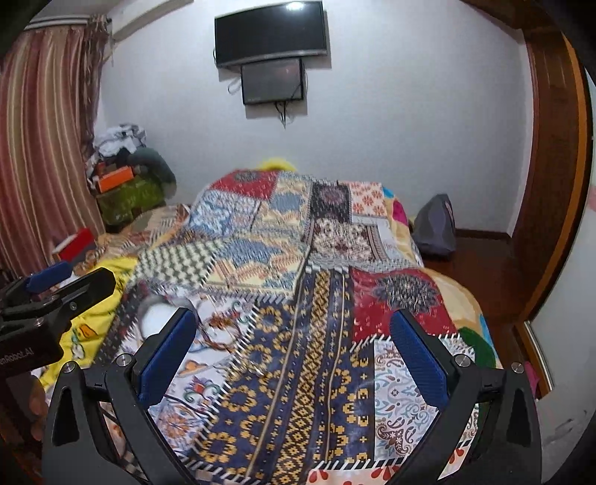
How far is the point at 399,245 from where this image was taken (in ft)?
2.108

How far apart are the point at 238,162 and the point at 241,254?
4.277 ft

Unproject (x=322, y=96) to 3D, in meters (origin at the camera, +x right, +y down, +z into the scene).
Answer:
(0.200, -0.944, 1.219)

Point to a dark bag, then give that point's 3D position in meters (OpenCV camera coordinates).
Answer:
(435, 228), at (0.927, -0.120, 1.263)

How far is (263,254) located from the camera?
0.440 metres

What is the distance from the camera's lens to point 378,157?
4.504 feet

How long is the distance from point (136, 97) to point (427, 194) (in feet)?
8.031

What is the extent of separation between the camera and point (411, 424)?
0.502 feet

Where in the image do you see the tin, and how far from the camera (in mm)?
[158,317], 301 mm

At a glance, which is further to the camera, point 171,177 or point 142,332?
point 171,177

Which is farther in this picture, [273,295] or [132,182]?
[132,182]

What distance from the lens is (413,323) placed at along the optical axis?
0.093 meters

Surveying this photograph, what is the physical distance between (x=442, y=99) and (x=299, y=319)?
1633 millimetres

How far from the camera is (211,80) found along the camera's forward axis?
4.006 ft

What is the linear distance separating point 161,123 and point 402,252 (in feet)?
6.085

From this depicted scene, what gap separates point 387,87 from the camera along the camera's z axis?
1.098 meters

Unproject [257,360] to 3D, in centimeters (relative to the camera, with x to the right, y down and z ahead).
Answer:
(-4.4, 14.8, 27.4)

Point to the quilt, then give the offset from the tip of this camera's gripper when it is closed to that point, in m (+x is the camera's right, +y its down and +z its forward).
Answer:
(320, 358), offset (0.038, 0.111, 0.149)

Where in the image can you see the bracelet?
(219, 332)

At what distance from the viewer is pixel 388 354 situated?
0.719 ft

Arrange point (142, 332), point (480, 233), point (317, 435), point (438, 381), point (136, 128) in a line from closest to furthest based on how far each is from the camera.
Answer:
point (438, 381) < point (317, 435) < point (142, 332) < point (136, 128) < point (480, 233)
